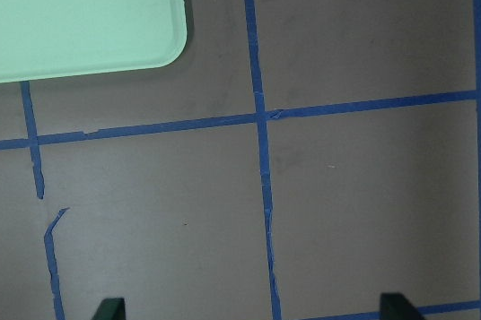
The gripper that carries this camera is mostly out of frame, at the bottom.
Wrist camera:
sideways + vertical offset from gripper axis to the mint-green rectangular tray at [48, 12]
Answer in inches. Left 7.4in, up 6.9in
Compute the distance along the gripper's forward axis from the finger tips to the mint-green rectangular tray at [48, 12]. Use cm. 28.1cm
